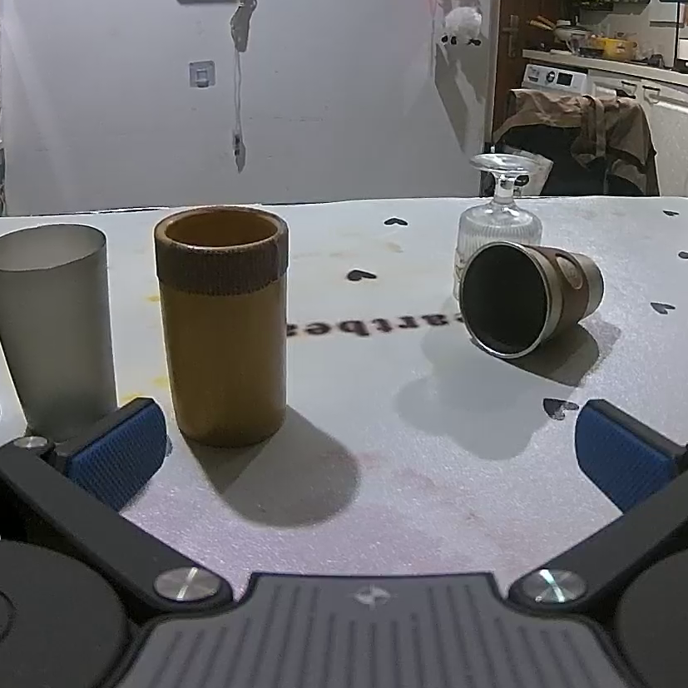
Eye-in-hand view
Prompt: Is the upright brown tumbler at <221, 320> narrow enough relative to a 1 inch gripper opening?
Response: no

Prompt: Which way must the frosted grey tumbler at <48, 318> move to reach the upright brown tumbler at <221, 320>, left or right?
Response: right

